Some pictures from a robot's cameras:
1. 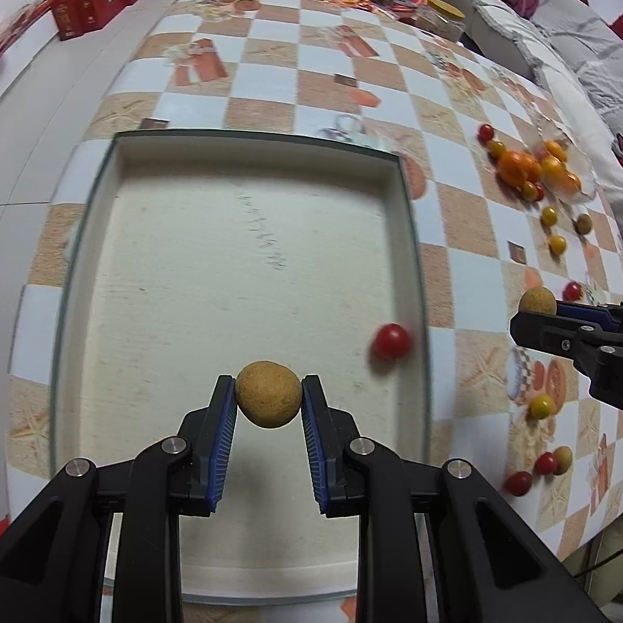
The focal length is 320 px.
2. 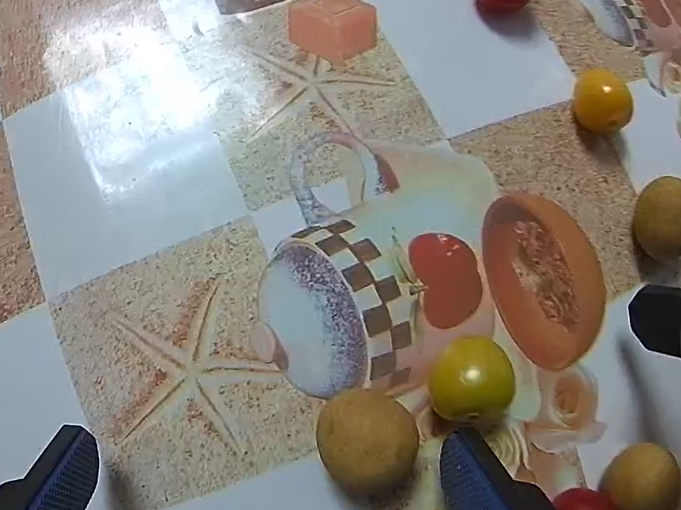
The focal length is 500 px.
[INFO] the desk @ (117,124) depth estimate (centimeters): 14.0
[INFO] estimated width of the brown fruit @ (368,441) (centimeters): 2.3
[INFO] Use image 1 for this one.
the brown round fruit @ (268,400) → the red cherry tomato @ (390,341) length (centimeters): 10.3
